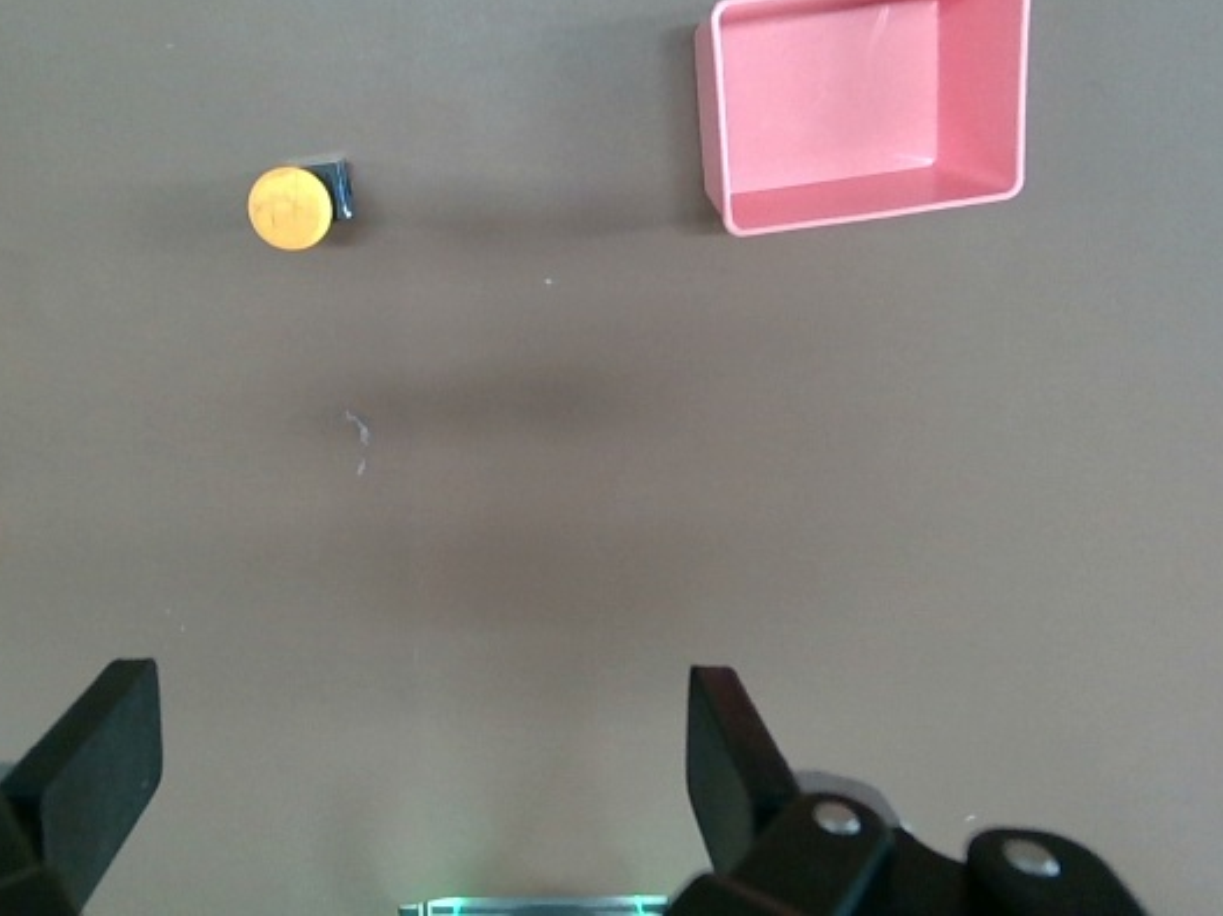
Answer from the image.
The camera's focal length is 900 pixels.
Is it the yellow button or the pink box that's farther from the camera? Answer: the pink box
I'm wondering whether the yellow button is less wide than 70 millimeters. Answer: yes
